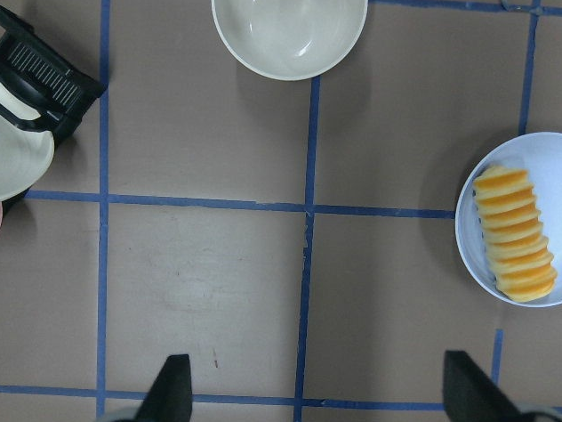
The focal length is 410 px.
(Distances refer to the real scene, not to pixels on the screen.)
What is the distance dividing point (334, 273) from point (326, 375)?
0.415 ft

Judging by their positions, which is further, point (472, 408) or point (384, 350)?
point (384, 350)

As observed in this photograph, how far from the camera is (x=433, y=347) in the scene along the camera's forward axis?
503 millimetres

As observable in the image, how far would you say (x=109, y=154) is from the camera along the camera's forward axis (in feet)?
1.56

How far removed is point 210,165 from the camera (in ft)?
1.57

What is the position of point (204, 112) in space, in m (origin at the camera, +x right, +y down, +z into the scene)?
(-0.088, -0.113, 0.473)

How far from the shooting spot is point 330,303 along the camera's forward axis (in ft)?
1.63

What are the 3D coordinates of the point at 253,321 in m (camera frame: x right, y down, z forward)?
(-0.033, 0.133, 0.496)

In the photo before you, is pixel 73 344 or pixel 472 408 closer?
pixel 472 408

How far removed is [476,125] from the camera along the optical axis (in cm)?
48.1

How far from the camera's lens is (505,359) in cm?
50.7

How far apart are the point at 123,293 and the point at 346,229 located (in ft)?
0.90

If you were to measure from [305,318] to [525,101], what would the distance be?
1.188ft

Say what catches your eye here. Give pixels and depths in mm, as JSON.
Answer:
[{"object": "bread", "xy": [516, 232], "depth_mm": 447}]

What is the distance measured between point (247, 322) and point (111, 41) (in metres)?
0.36

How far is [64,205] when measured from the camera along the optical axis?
480 millimetres

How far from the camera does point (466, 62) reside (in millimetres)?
473
